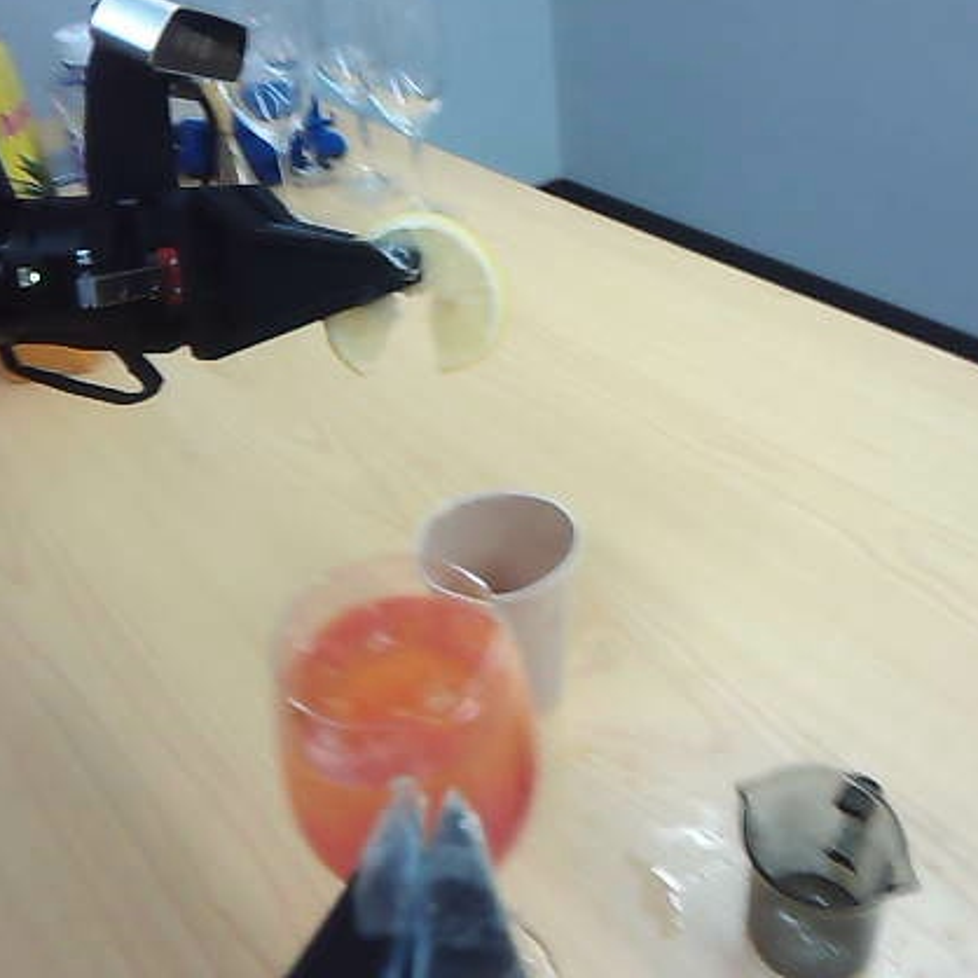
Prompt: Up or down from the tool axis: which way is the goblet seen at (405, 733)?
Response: down

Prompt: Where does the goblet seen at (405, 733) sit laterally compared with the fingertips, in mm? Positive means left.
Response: +27

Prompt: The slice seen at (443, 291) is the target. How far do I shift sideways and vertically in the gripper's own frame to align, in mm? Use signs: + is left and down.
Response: [+29, +85]

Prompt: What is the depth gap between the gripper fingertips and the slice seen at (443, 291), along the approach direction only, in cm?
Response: 29.5

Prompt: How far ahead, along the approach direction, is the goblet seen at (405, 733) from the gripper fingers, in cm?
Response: 13.6

